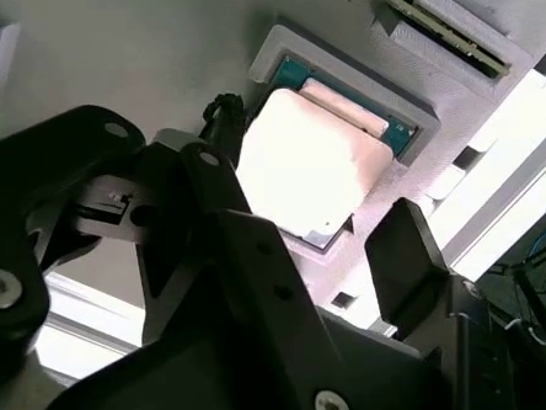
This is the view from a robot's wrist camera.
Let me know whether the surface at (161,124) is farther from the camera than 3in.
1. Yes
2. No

1. Yes

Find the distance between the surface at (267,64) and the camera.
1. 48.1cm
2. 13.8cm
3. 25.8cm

2. 13.8cm

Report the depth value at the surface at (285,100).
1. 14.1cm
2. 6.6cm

1. 14.1cm

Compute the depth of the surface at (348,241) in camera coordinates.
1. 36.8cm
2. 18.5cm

2. 18.5cm

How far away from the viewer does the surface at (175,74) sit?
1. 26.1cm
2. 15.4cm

2. 15.4cm

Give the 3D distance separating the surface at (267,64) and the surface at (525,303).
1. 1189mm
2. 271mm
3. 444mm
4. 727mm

1. 1189mm

